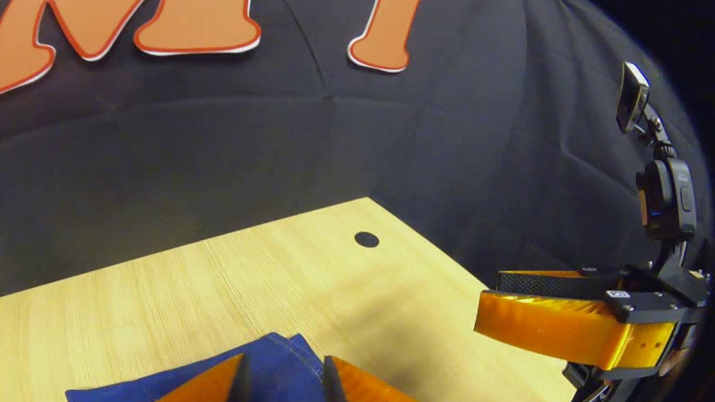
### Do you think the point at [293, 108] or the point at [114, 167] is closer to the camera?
The point at [114, 167].

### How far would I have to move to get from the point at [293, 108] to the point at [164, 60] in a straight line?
~222 millimeters.

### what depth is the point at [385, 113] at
~579 millimeters.

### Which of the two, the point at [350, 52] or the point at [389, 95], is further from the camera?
The point at [389, 95].

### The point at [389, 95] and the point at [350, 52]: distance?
~152 millimeters.

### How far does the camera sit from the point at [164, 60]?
~246 millimeters.

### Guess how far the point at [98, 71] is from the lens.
~188 millimeters.

